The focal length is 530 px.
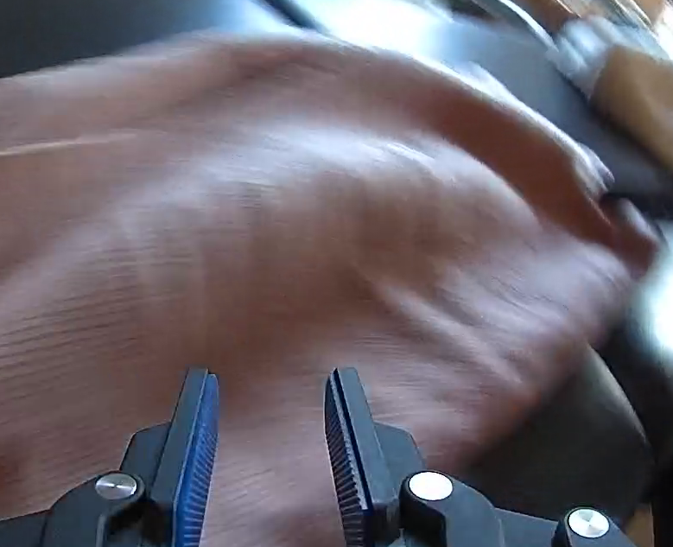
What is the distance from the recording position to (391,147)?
236 mm

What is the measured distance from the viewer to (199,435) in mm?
97

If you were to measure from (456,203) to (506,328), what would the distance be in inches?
2.46

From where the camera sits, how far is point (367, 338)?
0.624 ft

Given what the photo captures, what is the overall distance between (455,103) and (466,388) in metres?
0.16

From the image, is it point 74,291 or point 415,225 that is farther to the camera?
point 415,225

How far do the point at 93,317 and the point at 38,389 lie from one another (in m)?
0.03

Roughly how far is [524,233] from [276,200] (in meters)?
0.14

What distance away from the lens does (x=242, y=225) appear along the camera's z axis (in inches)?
6.94

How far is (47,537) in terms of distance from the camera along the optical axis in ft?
0.20

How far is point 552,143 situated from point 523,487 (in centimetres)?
20.4

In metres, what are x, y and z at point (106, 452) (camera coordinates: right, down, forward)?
(-0.063, 0.051, 0.134)

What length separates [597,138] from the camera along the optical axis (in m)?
0.55

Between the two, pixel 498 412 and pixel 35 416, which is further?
pixel 498 412

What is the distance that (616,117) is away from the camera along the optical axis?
643 millimetres

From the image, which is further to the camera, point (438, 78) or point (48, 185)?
point (438, 78)

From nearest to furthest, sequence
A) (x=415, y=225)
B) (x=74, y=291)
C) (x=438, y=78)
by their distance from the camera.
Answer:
1. (x=74, y=291)
2. (x=415, y=225)
3. (x=438, y=78)

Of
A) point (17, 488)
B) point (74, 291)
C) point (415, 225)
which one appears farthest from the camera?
point (415, 225)

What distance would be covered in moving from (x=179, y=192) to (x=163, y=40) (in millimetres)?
246

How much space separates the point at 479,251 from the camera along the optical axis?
0.24 metres

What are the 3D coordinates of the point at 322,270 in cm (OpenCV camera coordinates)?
(-0.5, -0.1, 19.2)

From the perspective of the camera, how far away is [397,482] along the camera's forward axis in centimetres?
8.7

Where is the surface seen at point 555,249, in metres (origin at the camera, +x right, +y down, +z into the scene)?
(0.119, -0.012, 0.271)
